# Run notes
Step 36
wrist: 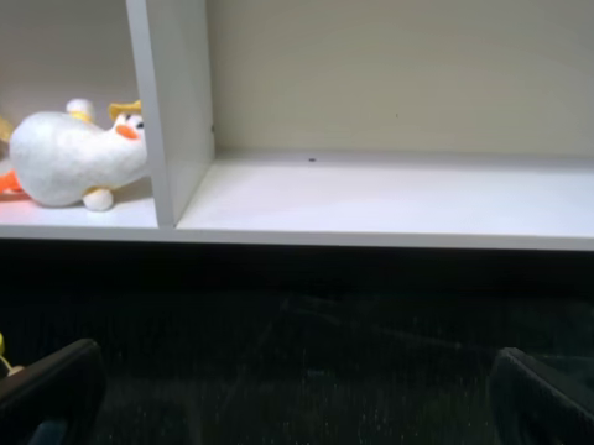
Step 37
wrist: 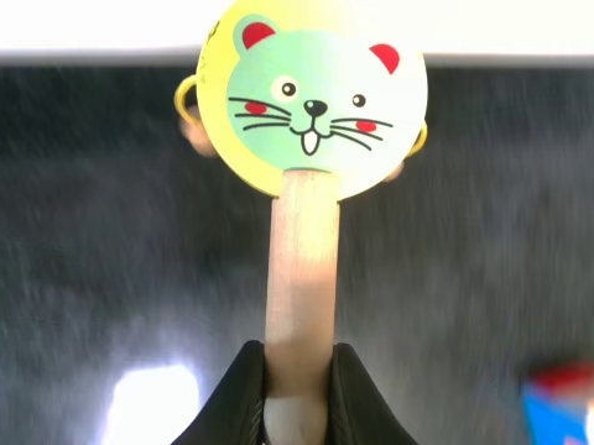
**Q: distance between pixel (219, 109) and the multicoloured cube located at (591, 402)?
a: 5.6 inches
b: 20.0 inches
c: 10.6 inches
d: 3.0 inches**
c

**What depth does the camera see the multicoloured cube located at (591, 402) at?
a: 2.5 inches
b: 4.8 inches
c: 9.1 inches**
c

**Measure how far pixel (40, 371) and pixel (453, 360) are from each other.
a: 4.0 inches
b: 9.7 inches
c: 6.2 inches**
b

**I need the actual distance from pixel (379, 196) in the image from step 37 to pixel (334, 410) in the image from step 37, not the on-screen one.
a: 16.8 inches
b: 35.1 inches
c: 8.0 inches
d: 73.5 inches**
c

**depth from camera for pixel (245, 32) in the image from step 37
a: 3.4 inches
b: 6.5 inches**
a

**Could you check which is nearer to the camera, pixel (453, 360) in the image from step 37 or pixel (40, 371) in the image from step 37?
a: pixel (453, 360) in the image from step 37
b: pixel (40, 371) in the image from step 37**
b

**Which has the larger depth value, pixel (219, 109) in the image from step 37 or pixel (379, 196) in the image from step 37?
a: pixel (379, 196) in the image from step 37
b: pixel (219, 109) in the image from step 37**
a

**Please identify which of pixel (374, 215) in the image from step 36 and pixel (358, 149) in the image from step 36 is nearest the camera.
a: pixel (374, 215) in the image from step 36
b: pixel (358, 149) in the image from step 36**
a

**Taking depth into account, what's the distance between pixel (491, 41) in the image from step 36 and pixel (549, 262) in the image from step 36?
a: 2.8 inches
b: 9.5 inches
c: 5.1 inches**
b

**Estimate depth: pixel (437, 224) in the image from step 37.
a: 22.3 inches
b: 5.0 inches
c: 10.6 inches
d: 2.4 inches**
c

